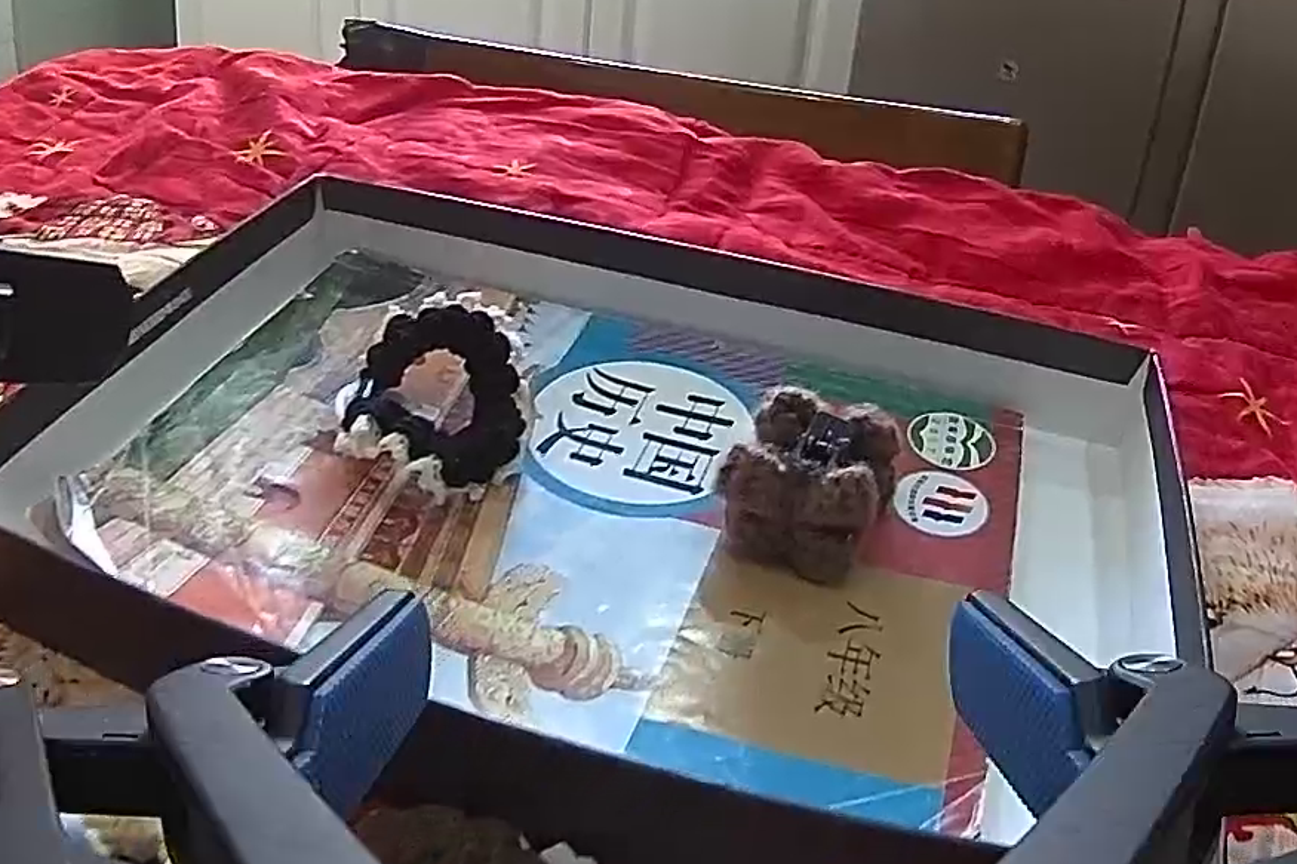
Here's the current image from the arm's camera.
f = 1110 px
The width of the brown furry hair clip is four centimetres.
The black scrunchie has a depth from the camera of thirty centimetres.
